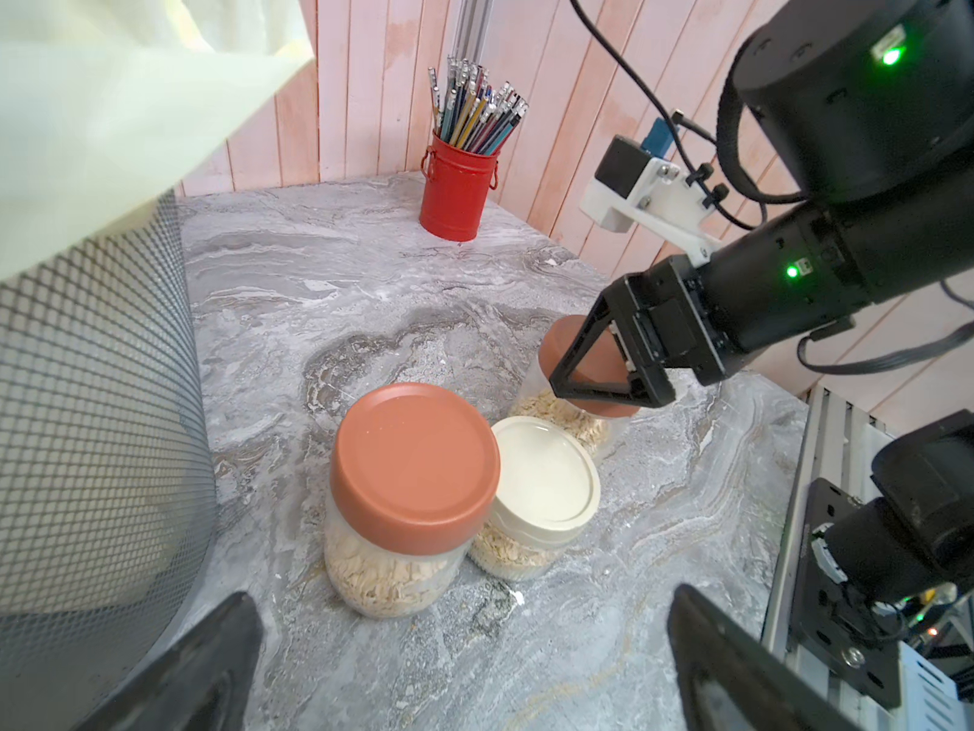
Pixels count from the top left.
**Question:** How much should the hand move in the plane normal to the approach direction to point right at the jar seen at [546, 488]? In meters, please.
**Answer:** Right 0.048m, down 0.079m

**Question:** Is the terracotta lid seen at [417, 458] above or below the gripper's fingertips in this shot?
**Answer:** Above

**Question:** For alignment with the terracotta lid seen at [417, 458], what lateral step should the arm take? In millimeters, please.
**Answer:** Left 23mm

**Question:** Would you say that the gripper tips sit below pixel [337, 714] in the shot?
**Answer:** No

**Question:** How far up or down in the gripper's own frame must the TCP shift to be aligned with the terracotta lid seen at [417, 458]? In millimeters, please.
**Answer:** Down 31mm

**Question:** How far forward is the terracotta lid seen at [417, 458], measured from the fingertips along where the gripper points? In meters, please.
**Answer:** Around 0.091m

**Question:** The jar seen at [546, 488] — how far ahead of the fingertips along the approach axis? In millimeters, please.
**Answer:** Around 126mm

